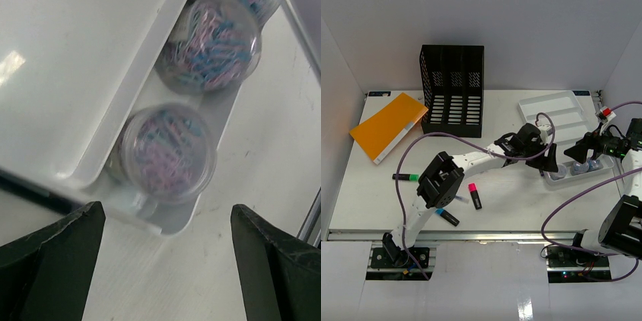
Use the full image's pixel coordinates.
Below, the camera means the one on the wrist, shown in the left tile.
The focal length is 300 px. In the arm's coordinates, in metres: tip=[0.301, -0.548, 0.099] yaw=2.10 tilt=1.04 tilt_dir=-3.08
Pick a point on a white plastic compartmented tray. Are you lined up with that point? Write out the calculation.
White plastic compartmented tray: at (53, 67)
Where the gripper would land if it went straight down: (109, 200)
Error right in the image ≈ -0.038 m
Error up in the image ≈ 0.081 m
Image right, in the arm's axes = (cos(yaw), sin(yaw)) = (cos(2.10), sin(2.10)) = (-0.505, 0.863)
Image up, in the arm's axes = (-sin(yaw), cos(yaw)) = (-0.863, -0.505)
Move = error right · image right + error up · image up = -0.038 · (-0.505, 0.863) + 0.081 · (-0.863, -0.505) = (-0.051, -0.074) m
Goal = tip + move = (0.301, -0.548) + (-0.051, -0.074) = (0.250, -0.622) m
Length of the move = √((-0.051)² + (-0.074)²) = 0.090 m
Lined up (within 0.02 m)? 0.090 ≥ 0.02, so no
